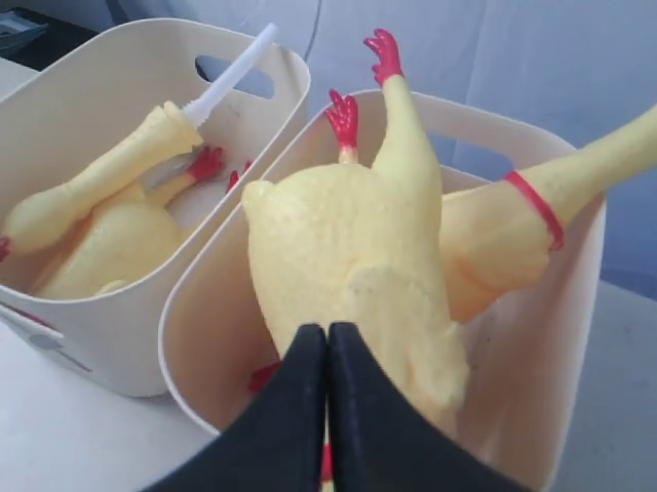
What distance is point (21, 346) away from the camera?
1.235 feet

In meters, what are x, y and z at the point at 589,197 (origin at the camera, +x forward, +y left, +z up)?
(0.277, -0.142, 0.015)

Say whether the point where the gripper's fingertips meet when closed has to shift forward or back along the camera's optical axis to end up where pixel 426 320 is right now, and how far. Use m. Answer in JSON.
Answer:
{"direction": "forward", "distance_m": 0.046}

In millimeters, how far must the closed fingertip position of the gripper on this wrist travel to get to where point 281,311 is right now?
72

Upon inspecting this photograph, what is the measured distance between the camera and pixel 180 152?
36.6 cm

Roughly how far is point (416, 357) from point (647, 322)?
12.90 inches

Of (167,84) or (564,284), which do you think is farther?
(167,84)

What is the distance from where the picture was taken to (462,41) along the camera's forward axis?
47.4 centimetres

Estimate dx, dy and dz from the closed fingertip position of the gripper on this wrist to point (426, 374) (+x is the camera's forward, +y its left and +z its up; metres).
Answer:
(0.036, -0.031, -0.015)

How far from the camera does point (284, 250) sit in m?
0.19

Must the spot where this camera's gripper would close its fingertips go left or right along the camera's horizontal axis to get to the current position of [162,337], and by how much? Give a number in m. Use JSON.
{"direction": "left", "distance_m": 0.072}

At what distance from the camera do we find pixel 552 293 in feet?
0.98

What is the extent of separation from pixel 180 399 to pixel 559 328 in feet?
0.62

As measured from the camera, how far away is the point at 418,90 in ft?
1.76

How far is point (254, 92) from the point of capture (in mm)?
442

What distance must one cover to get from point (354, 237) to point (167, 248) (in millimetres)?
230

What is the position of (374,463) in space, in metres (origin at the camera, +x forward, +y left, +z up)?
(0.064, -0.006, -0.030)

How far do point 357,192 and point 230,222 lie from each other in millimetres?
97

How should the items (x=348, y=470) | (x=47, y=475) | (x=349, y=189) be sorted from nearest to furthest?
(x=348, y=470) < (x=349, y=189) < (x=47, y=475)

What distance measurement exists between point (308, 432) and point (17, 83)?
0.66 m

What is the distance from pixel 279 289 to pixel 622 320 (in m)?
0.33

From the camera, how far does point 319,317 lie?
17.6cm

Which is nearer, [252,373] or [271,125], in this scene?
[252,373]

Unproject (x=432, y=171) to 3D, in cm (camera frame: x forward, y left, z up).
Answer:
(21.8, -4.6, 2.3)

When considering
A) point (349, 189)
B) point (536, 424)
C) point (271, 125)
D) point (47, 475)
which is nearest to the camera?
point (349, 189)

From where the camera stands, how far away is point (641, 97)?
0.43 meters
